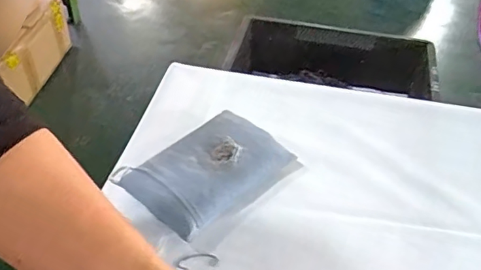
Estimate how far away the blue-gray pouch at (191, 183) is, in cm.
56.1
